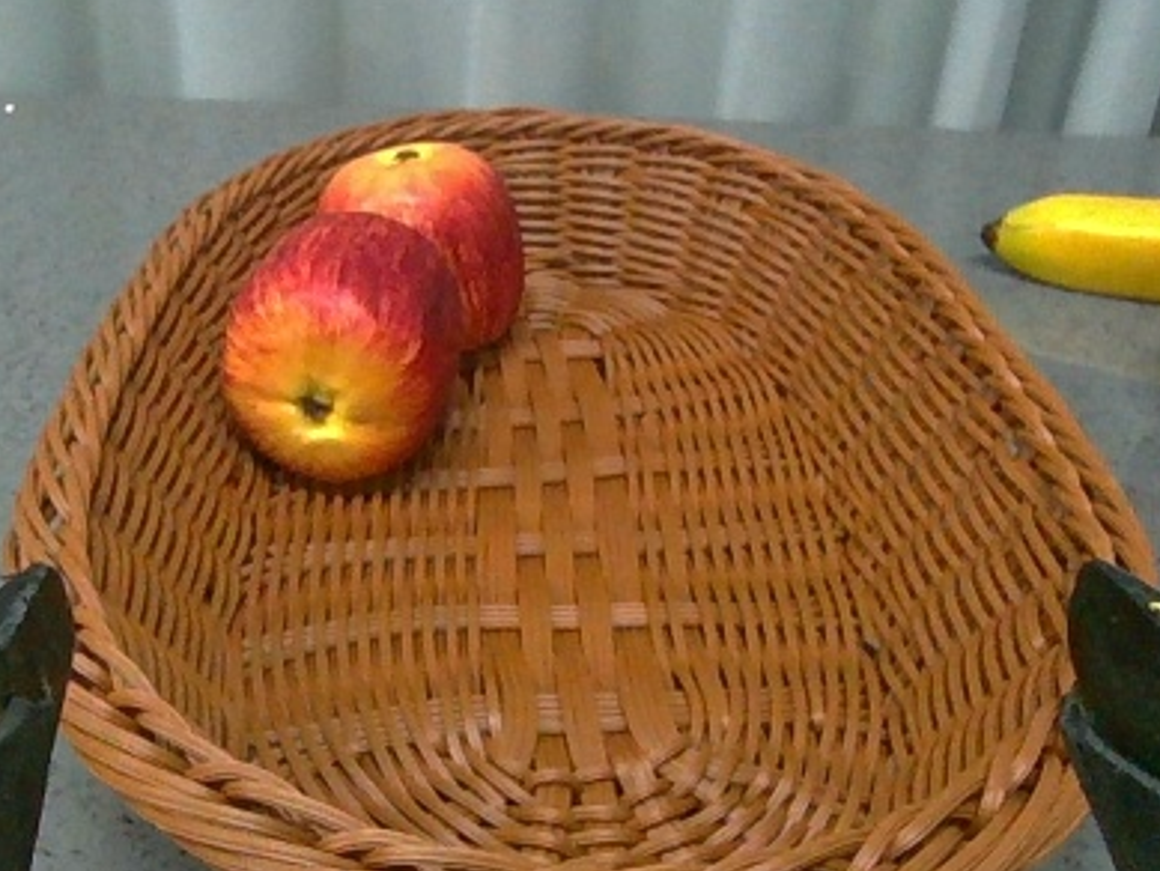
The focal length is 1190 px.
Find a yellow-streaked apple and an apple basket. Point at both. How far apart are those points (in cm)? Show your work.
Yellow-streaked apple: pixel (347, 314), depth ≈ 30.9 cm
Apple basket: pixel (639, 705), depth ≈ 27.1 cm
Difference across the image ≈ 11.3 cm
Depth difference = 30.9 − 27.1 = 3.8 cm
Total distance = √(difference across the image² + depth difference²) = √(11.3² + 3.8²) = 11.9 cm
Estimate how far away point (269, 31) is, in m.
0.666
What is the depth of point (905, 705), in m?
0.264
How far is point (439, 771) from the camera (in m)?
0.255
